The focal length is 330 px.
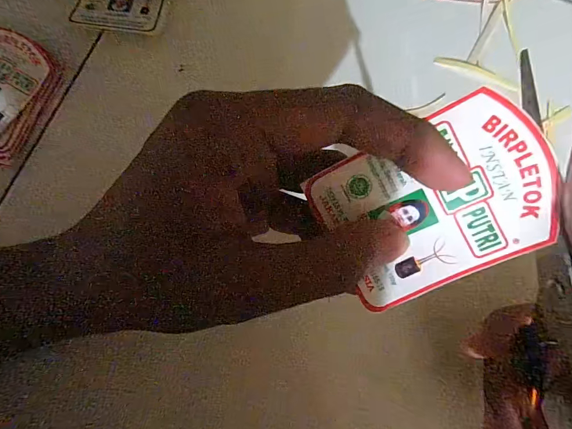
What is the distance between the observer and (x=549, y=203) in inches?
4.43

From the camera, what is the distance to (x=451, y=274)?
122mm

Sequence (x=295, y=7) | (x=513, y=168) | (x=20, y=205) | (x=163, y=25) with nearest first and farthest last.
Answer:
(x=513, y=168)
(x=20, y=205)
(x=163, y=25)
(x=295, y=7)

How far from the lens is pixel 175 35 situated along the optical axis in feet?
0.678

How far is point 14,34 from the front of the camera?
0.189 meters

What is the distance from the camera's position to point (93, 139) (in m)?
0.226

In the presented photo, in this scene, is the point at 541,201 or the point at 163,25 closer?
the point at 541,201

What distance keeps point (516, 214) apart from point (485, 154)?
0.074ft

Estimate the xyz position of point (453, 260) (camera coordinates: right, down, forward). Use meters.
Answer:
(0.058, 0.016, 0.122)

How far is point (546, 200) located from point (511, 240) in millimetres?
15

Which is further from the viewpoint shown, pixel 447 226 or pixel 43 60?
pixel 43 60

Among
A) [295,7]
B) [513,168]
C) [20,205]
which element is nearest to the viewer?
[513,168]

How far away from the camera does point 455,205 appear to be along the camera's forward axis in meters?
0.117

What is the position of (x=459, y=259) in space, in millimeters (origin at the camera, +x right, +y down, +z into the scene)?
(60, 16, 122)

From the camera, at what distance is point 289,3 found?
231 mm

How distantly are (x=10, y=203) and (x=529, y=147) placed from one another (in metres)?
0.246

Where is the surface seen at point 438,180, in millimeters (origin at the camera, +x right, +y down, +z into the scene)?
(46, -11, 107)

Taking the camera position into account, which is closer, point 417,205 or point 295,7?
point 417,205

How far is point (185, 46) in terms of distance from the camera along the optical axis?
8.21 inches

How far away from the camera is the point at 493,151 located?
11.1 cm

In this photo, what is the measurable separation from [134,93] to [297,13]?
0.124 meters
